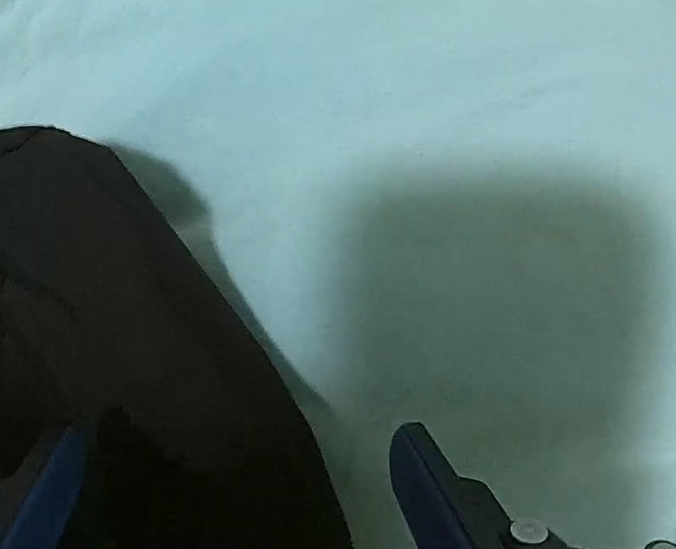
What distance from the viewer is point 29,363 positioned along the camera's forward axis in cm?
14.4

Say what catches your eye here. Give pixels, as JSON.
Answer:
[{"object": "duvet", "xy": [411, 70]}]

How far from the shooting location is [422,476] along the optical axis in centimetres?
9.9

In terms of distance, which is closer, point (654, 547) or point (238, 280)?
point (654, 547)

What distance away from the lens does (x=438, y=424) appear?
0.170m

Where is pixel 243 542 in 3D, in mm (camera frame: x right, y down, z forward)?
(-24, 75, 130)

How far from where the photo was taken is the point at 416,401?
173mm

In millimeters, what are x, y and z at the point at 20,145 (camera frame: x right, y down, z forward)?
(-123, -53, 172)

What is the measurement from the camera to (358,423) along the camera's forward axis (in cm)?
17.6

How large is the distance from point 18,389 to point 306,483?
0.096 m

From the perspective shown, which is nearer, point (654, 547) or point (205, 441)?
point (654, 547)

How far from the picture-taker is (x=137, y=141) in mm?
215

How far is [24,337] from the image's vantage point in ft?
0.482

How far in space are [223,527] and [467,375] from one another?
9.3cm

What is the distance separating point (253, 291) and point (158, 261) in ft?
0.134

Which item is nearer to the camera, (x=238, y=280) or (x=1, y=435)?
(x=1, y=435)

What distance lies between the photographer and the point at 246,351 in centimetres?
15.9
